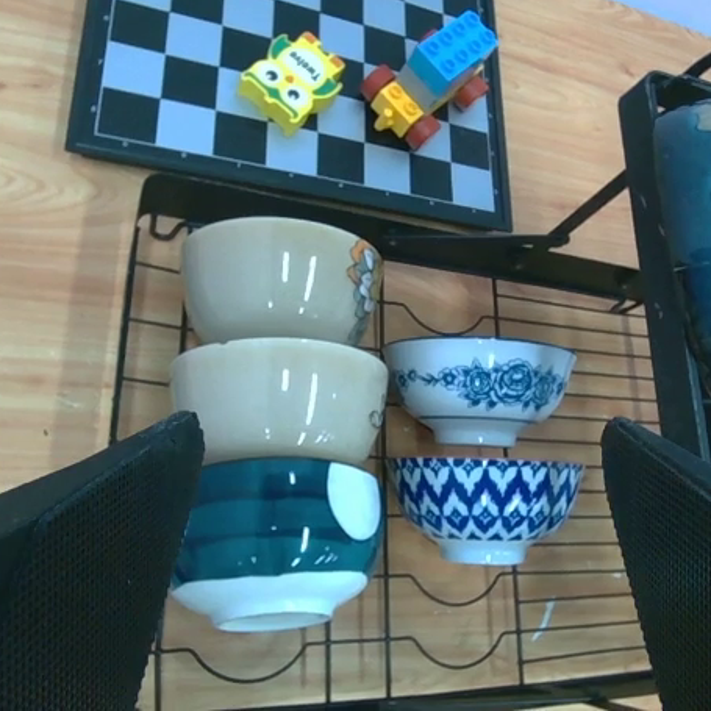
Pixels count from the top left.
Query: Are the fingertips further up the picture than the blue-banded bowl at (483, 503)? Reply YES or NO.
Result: YES.
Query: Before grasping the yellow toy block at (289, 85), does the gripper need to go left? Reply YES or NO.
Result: YES.
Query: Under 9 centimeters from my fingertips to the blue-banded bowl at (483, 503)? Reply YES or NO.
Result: NO.
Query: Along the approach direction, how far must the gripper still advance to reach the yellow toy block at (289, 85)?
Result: 349 millimeters forward.
